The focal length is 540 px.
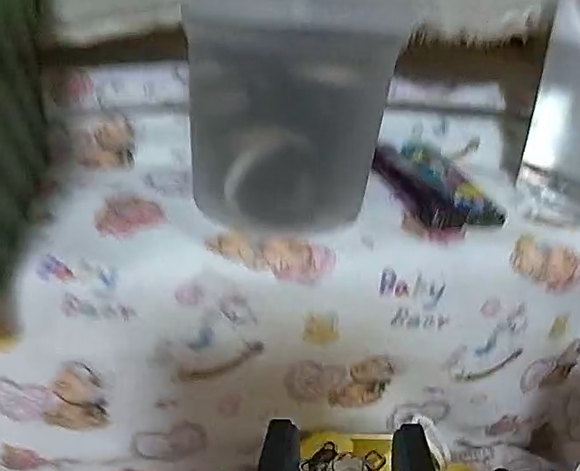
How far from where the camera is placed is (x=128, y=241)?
0.652 feet

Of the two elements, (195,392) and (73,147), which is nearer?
(195,392)

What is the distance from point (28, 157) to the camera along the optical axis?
21.3cm

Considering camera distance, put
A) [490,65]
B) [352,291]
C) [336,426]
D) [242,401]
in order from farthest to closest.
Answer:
[490,65]
[336,426]
[242,401]
[352,291]

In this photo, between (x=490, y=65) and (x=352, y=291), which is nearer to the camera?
(x=352, y=291)

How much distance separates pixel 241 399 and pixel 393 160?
14.1 cm

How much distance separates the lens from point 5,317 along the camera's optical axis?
0.18 metres

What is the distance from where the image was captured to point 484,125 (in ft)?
1.02

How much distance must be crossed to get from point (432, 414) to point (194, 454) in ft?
0.42

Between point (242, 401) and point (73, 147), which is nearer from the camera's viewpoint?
point (242, 401)

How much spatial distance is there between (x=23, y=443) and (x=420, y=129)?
0.873ft

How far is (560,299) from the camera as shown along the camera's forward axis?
0.24 m

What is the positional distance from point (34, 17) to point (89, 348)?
0.485 feet

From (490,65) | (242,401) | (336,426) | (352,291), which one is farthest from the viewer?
(490,65)

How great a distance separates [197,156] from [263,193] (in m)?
0.03

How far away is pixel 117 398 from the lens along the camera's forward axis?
0.21 m

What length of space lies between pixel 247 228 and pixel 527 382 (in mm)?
176

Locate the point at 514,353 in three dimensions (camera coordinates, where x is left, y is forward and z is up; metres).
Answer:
(-0.112, 0.244, -0.057)

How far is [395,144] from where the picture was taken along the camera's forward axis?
0.29 metres

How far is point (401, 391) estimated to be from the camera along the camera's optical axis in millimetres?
250

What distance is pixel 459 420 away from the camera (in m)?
0.27

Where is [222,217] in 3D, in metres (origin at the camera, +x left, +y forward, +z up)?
(0.027, 0.215, 0.008)

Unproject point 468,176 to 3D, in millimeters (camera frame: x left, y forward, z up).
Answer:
(-97, 280, 34)
